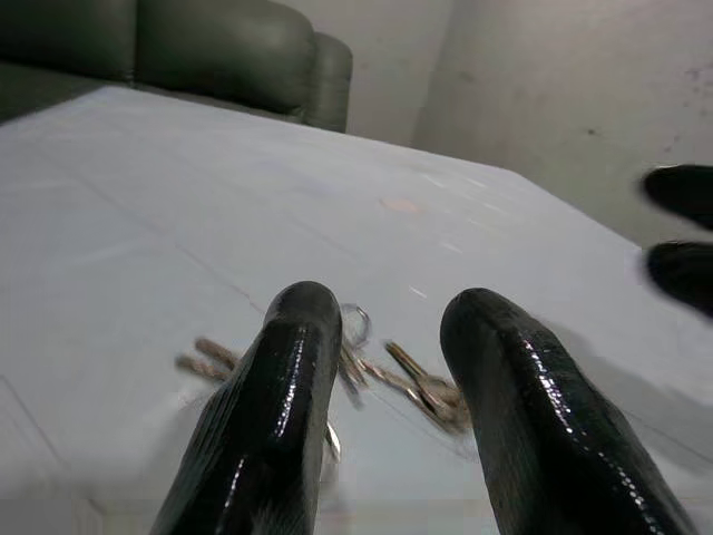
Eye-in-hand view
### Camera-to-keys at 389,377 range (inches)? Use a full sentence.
The keys at 389,377 lie at roughly 8.4 inches from the camera.

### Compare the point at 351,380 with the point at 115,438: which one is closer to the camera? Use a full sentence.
Comparing how far the point at 351,380 and the point at 115,438 are from the camera, the nearer is the point at 115,438.

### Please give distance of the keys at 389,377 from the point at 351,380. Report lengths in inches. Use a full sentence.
The actual distance between the keys at 389,377 and the point at 351,380 is close to 0.8 inches.

